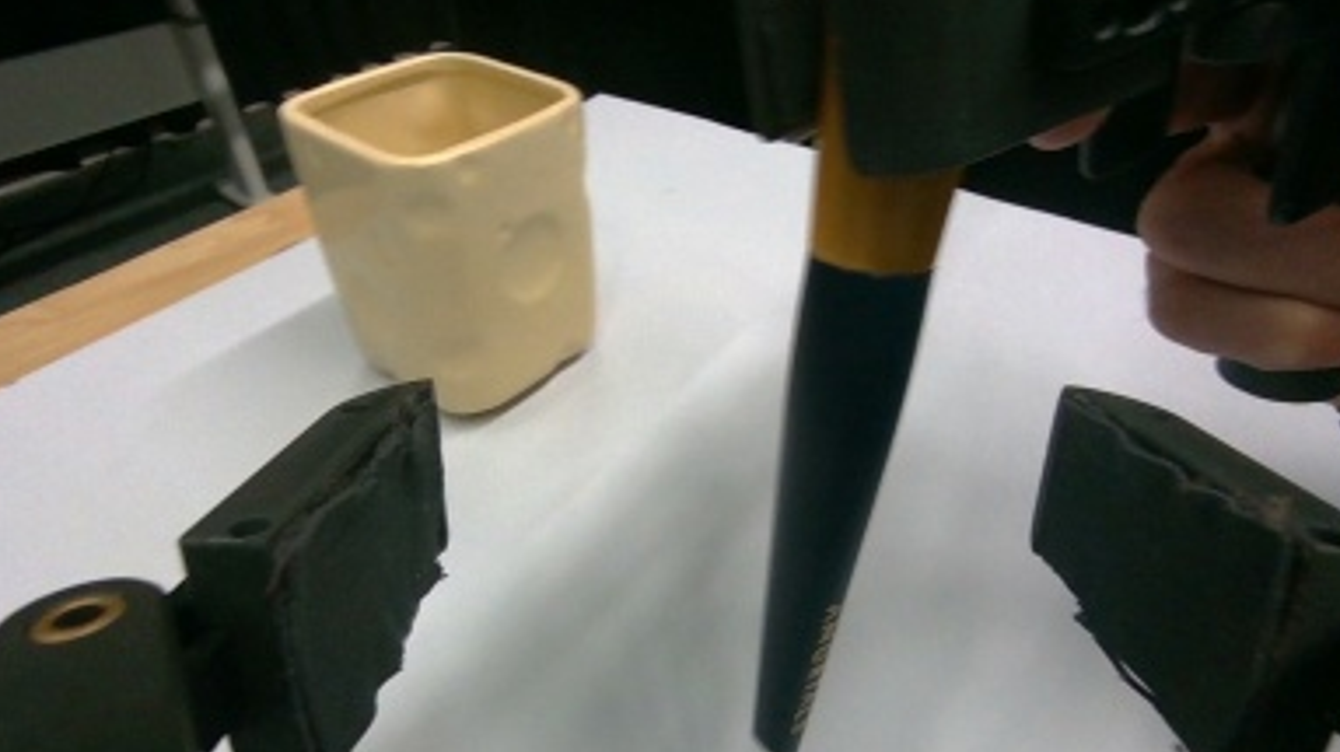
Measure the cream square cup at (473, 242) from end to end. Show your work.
Actual size ≈ 13.7 cm
Opposite edges: (412, 59), (524, 394)
Size in the image = √((524 − 412)² + (394 − 59)²) = 353 px
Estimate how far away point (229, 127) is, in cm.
154.1
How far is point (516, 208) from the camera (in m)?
0.256
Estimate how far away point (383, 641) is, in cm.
8.1
